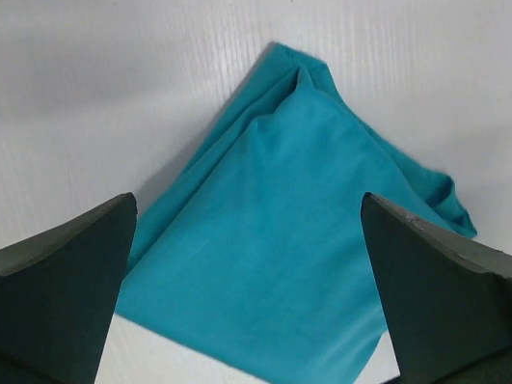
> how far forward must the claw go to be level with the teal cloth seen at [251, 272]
That'd be 2.6 centimeters.
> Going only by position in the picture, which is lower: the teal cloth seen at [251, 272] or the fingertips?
In the picture, the teal cloth seen at [251, 272] appears lower than the fingertips.
